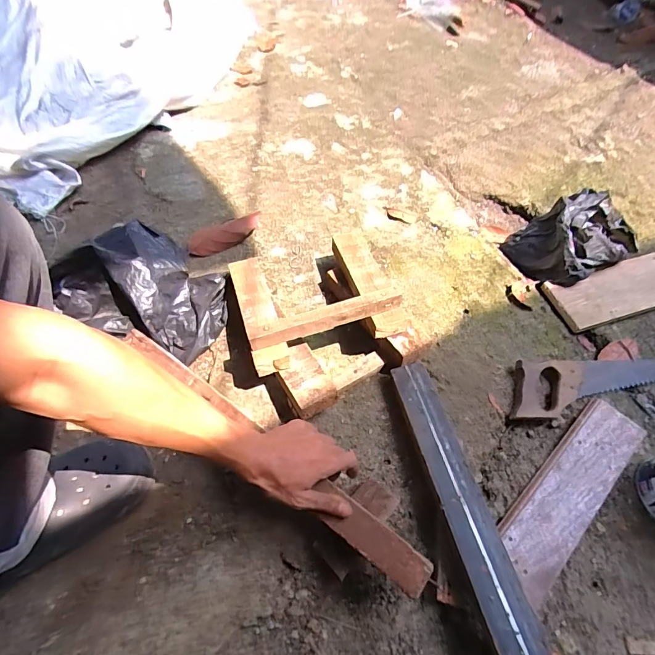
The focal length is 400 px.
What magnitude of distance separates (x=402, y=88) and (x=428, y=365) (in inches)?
35.31

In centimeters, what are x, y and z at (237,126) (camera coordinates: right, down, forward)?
(-23.1, -51.3, 101.8)

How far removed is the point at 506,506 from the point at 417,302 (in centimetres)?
36.1

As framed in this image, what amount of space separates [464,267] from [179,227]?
1.922ft

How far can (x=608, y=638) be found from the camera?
49.3 centimetres

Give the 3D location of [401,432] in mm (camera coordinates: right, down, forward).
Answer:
(114, 161, 612)

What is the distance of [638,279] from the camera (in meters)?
0.783

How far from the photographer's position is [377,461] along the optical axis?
1.943ft

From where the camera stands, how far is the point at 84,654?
1.522ft

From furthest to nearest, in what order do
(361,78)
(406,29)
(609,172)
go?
(406,29) → (361,78) → (609,172)

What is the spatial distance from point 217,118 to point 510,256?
80.3 cm

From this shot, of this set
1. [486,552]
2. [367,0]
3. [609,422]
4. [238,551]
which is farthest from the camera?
[367,0]

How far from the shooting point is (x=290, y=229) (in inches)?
32.82

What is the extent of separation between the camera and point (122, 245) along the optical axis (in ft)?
2.229

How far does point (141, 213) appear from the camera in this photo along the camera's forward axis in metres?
0.853

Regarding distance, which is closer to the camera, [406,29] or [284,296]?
[284,296]

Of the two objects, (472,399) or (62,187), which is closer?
(472,399)

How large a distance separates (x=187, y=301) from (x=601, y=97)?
1311 mm

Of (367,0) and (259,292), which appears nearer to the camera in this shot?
(259,292)

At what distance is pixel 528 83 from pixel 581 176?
17.56 inches

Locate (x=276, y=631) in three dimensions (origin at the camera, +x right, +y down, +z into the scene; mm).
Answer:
(-64, 375, 491)

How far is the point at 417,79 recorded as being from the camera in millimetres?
1187

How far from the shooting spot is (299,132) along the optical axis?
1019 millimetres
